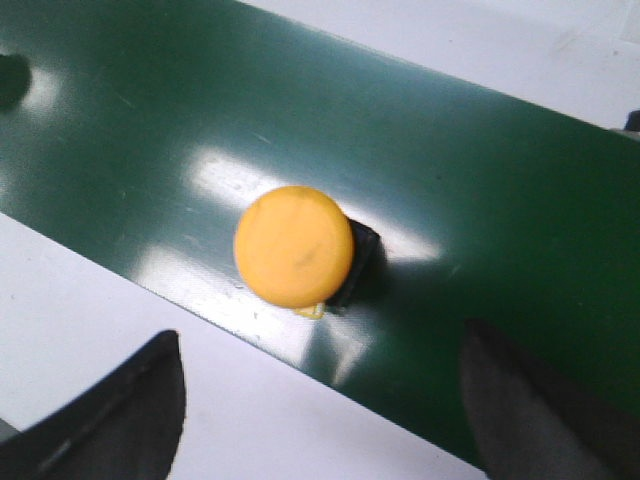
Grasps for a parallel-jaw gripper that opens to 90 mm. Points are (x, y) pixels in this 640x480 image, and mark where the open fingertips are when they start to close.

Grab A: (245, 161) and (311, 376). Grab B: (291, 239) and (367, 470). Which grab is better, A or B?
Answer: A

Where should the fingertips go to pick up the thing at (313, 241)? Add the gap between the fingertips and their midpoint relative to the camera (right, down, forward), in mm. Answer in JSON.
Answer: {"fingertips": [[287, 333], [334, 172]], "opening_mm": 63, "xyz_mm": [-4, 8, 182]}

